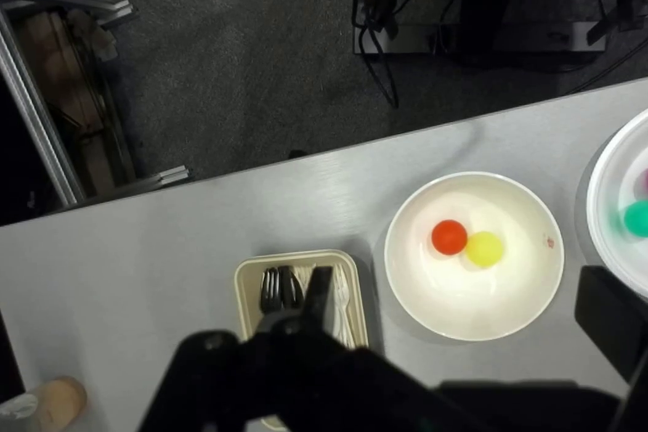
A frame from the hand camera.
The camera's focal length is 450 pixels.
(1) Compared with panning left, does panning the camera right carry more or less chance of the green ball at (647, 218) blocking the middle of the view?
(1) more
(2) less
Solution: 1
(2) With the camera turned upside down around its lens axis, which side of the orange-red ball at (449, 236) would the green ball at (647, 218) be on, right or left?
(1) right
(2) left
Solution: 2
